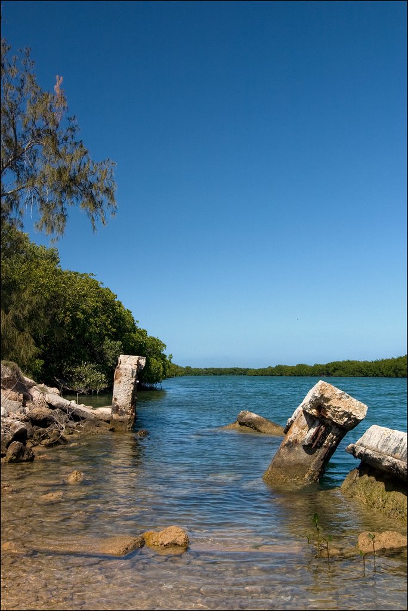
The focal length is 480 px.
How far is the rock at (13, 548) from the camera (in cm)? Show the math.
Edges: (1, 546), (29, 549)
Actual size ~ 32.3 cm
Apparent size = sqrt((29 - 1)**2 + (549 - 546)**2) = 28 px
Depth = focal length * actual size / apparent size = 480 * 32.3 / 28 = 553.7 cm
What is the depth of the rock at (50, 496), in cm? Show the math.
Edges: (40, 499), (63, 495)
Actual size ~ 38.1 cm
Apparent size = sqrt((63 - 40)**2 + (499 - 495)**2) = 23 px
Depth = focal length * actual size / apparent size = 480 * 38.1 / 23 = 795.1 cm
